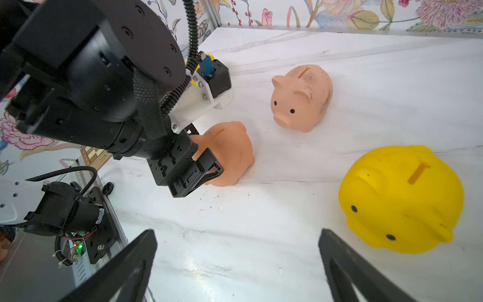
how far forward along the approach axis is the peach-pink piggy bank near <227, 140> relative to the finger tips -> Approx. 7.4 in.
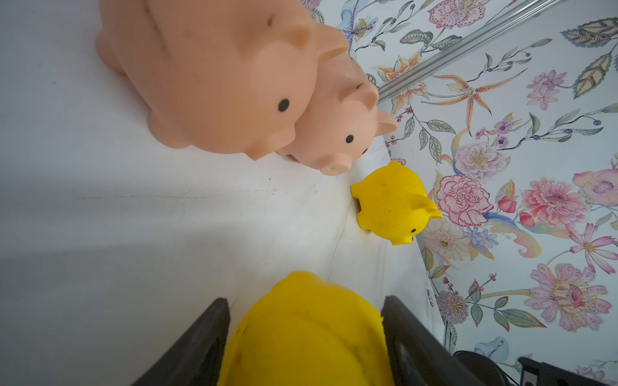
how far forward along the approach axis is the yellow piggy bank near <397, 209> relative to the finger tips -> Approx. 7.7 in.
